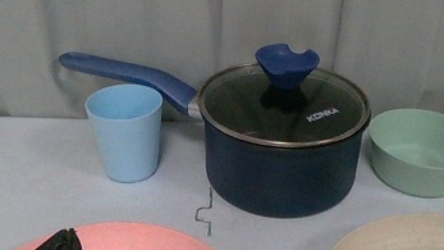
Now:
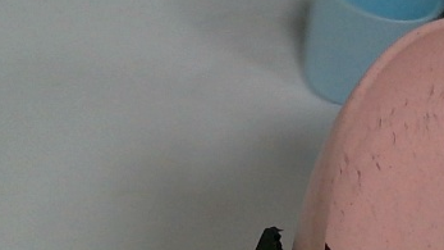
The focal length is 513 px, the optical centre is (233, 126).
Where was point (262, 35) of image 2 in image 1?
[84, 152]
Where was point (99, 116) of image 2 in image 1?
out of view
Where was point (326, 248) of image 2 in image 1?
on the gripper
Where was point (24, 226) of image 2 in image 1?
out of view
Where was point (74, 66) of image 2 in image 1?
out of view
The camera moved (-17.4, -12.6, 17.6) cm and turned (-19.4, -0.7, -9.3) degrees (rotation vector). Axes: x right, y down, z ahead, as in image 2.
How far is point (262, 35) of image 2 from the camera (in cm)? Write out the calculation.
In image 1: (84, 152)
Lens distortion: small
Without the rotation = (84, 152) rotated by (19.4, 0.7, 9.3) degrees = (96, -51)
Parallax in x = 96 - 262 = -166 px
Pixels from centre = 96 - 233 = -137 px
Depth = (focal length * move right - pixels from centre * move ahead) / parallax = (513 * (-17.4) - (-137) * 17.6) / (-166) = (-8926.2 - (-2411.2)) / (-166) = -6515 / (-166) = 39.2 cm
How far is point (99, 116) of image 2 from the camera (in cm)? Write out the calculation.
In image 1: out of view, so can't triangulate
Depth: about 32.7 cm
